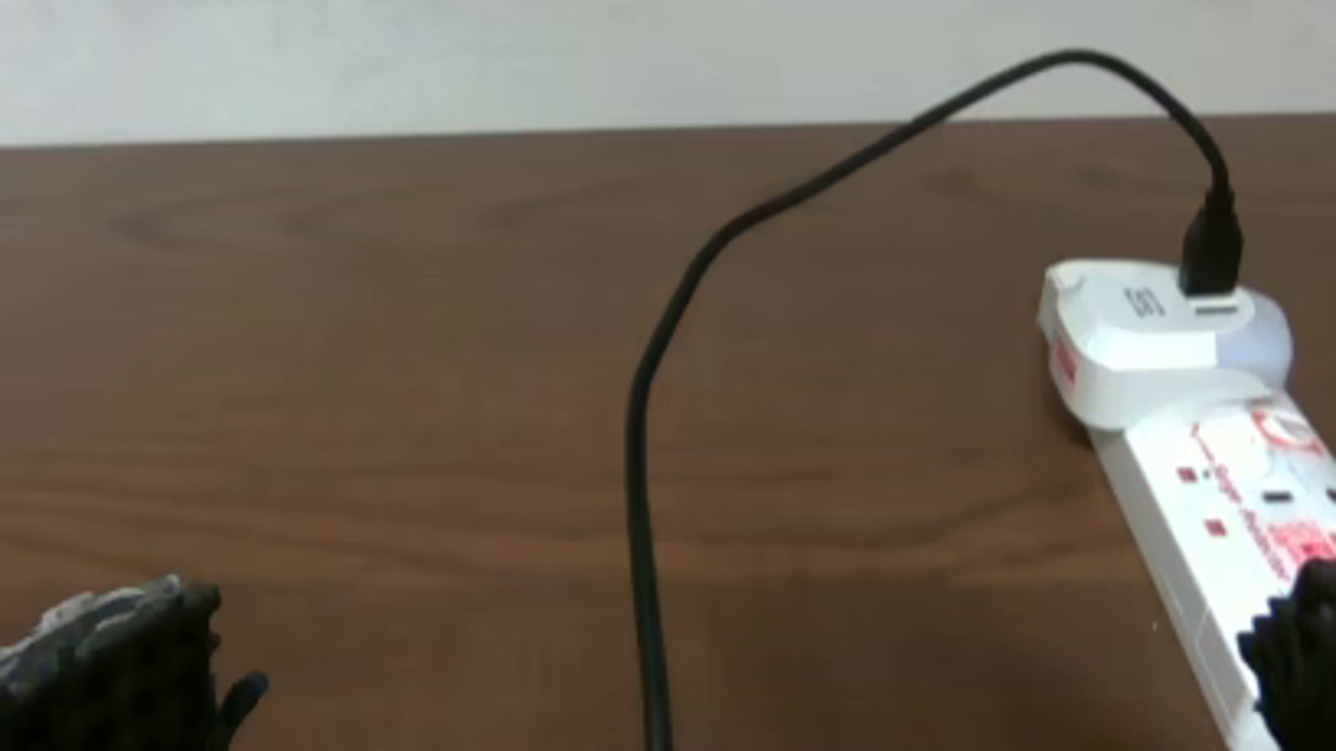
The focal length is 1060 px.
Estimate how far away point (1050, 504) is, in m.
0.341
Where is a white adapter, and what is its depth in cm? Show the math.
Location: (1167, 360)
Edge pixels: (1133, 530), (1317, 438)
Size in pixels = sqrt((1317 - 1133)**2 + (530 - 438)**2) = 206 px
Real size ~ 6.6 cm
Distance = focal length * real size / size in pixels = 1060 * 6.6 / 206 = 34.0 cm
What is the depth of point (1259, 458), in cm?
31.6
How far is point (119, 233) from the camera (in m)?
0.540
